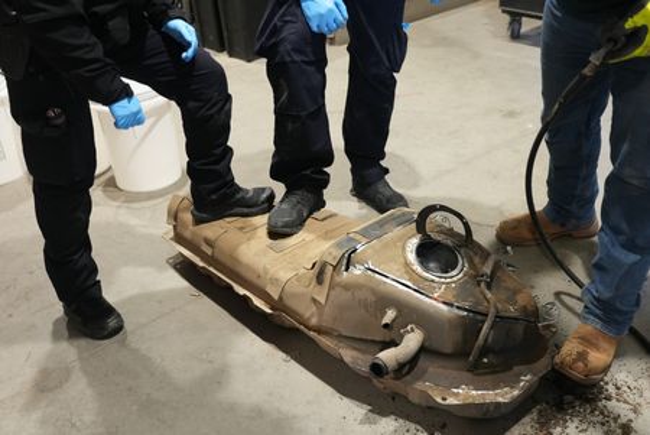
The longest side of the white plastic bucket at (145, 145) is approximately 1.2 feet.
For the tan work boot at (530, 236), the width is 0.3 feet.
The black work boot at (237, 205) measures 0.3 feet across.
Between the black work boot at (237, 205) and the tan work boot at (530, 236), the bigger item is the tan work boot.
From the image, the width of the white plastic bucket at (145, 145) is estimated at 0.8 feet.
The width across the dented metal fuel tank at (389, 301) works out to 1.5 feet.
In this photo, of the blue latex glove at (184, 36) and the white plastic bucket at (145, 145), the one closer to the camera is the blue latex glove.
